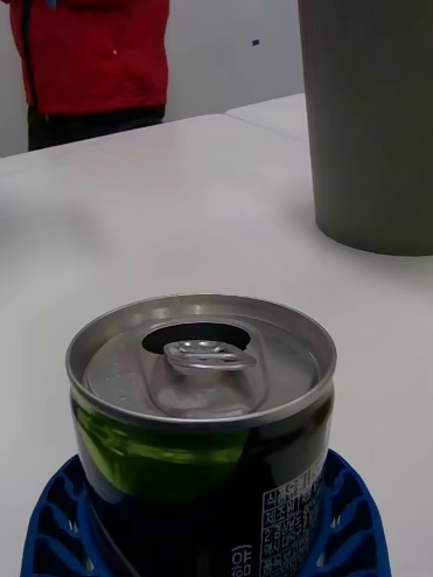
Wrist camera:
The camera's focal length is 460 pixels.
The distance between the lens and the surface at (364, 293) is 33.7 cm.
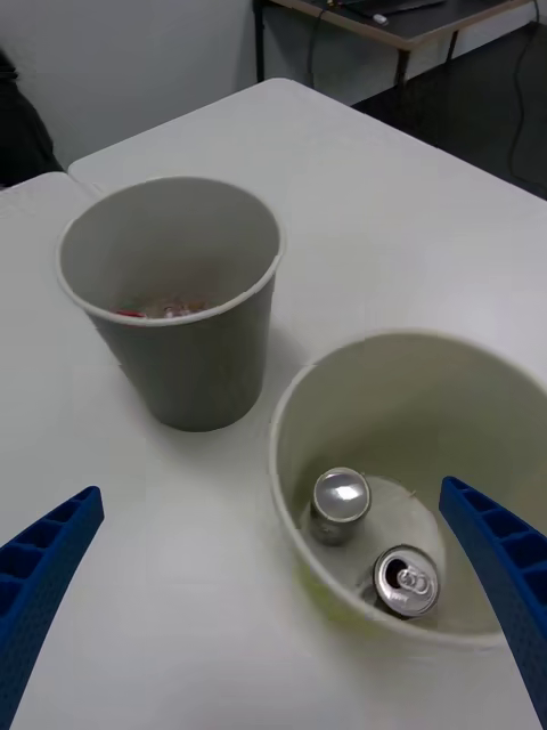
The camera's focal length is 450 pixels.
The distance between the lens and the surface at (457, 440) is 39.7 cm.
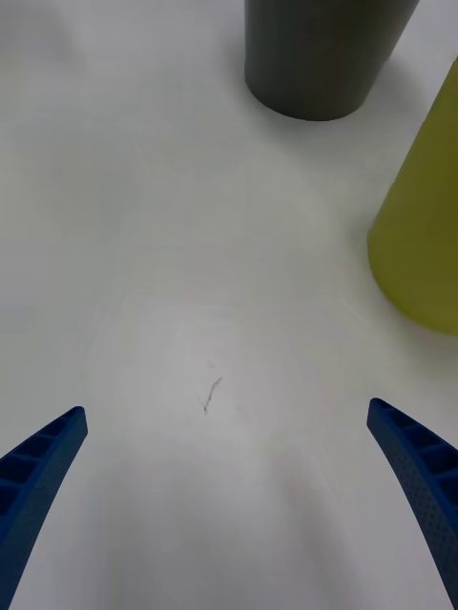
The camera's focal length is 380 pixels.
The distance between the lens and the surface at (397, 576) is 25.3 cm.
